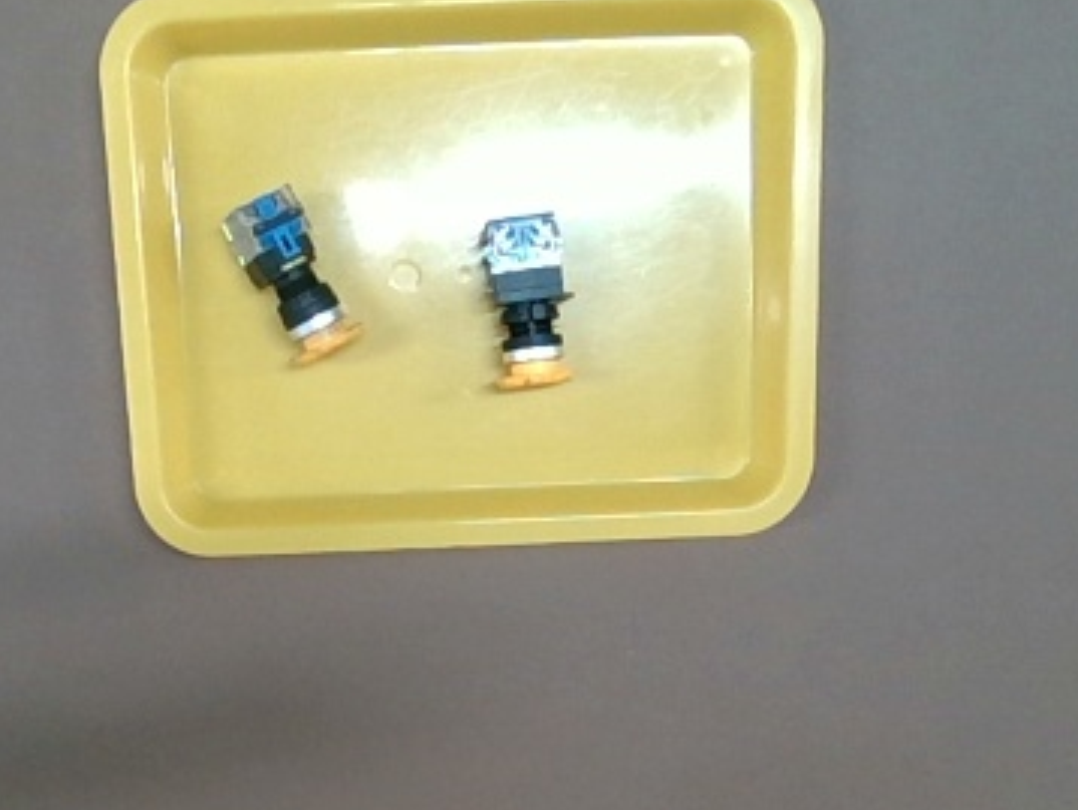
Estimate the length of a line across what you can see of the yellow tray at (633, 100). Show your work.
Real size ~ 33.0 cm
Opposite edges: (118, 274), (816, 245)
Size in pixels = sqrt((816 - 118)**2 + (274 - 245)**2) = 699 px
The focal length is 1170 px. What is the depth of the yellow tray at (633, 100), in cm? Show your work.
Distance = focal length * real size / size in pixels = 1170 * 33.0 / 699 = 55.2 cm
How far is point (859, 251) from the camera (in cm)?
56.7
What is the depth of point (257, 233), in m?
0.540
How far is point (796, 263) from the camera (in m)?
0.550
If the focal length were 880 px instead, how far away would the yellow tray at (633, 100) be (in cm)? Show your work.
Distance = focal length * real size / size in pixels = 880 * 33.0 / 699 = 41.5 cm
